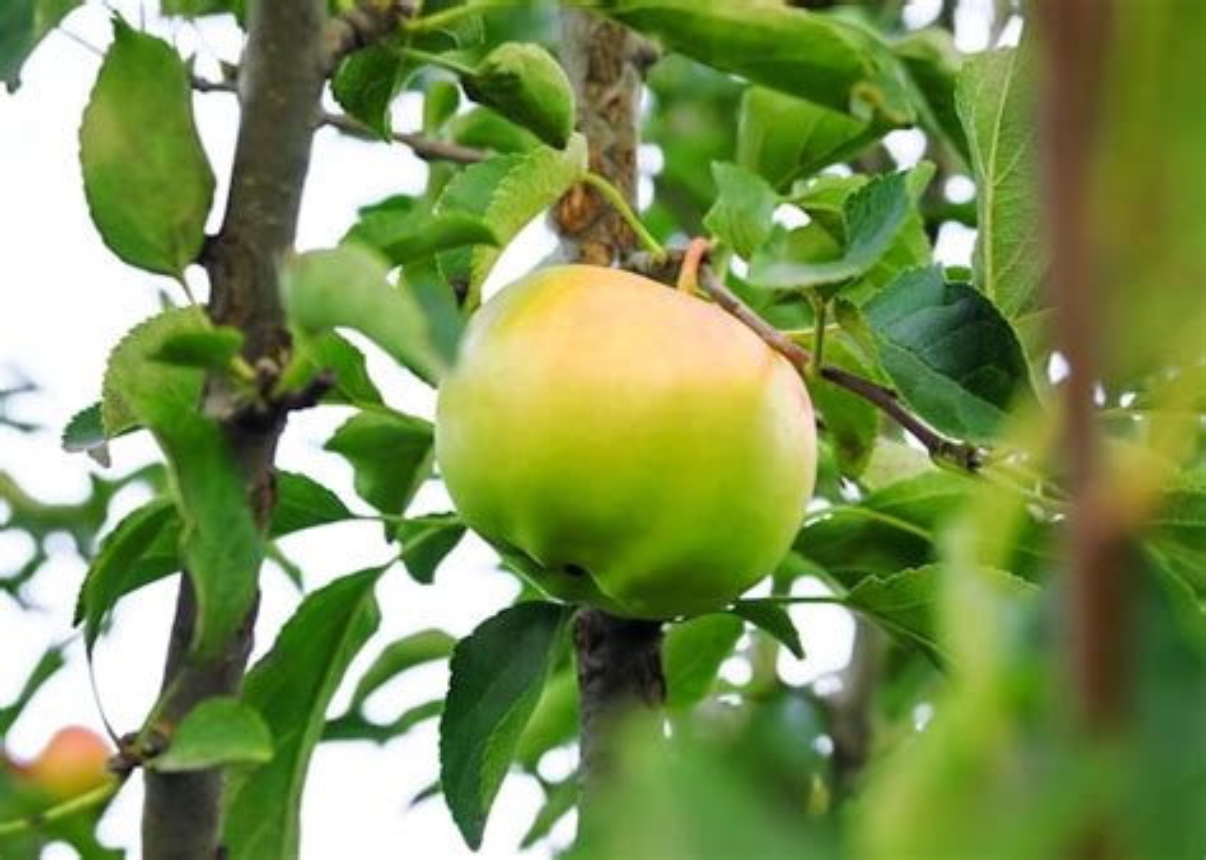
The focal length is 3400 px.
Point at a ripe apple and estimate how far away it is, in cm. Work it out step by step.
Location: (624, 443)
Edges: (461, 352), (792, 535)
Apparent size = sqrt((792 - 461)^2 + (535 - 352)^2) = 378 px
Actual size ≈ 7.9 cm
Depth = focal length * actual size / apparent size = 3400 * 7.9 / 378 = 71.1 cm
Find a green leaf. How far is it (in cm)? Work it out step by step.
Location: (192, 471)
Edges: (143, 324), (240, 624)
Apparent size = sqrt((240 - 143)^2 + (624 - 324)^2) = 315 px
Actual size ≈ 5.8 cm
Depth = focal length * actual size / apparent size = 3400 * 5.8 / 315 = 62.6 cm
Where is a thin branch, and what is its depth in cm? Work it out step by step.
Location: (845, 380)
Edges: (700, 273), (978, 469)
Apparent size = sqrt((978 - 700)^2 + (469 - 273)^2) = 340 px
Actual size ≈ 7.5 cm
Depth = focal length * actual size / apparent size = 3400 * 7.5 / 340 = 75.0 cm
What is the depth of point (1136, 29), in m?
0.409
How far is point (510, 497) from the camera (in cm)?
71.0
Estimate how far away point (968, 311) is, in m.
0.726
